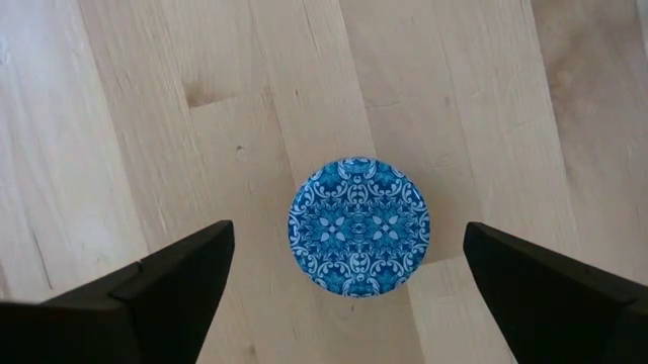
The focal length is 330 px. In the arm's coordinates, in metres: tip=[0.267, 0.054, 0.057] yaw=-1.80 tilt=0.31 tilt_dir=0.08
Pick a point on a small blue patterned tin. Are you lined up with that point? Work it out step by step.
Small blue patterned tin: pixel (358, 226)
Where the gripper would land: (355, 221)
Error right in the image ≈ 0.002 m
Error up in the image ≈ -0.003 m
Image right, in the arm's axes = (cos(yaw), sin(yaw)) = (cos(-1.80), sin(-1.80)) = (-0.227, -0.974)
Image up, in the arm's axes = (-sin(yaw), cos(yaw)) = (0.974, -0.227)
Move = error right · image right + error up · image up = 0.002 · (-0.227, -0.974) + (-0.003) · (0.974, -0.227) = (-0.003, -0.001) m
Goal = tip + move = (0.267, 0.054) + (-0.003, -0.001) = (0.264, 0.053) m
Distance to move = √((-0.003)² + (-0.001)²) = 0.003 m
Lined up (within 0.02 m)? 0.003 < 0.02, so yes
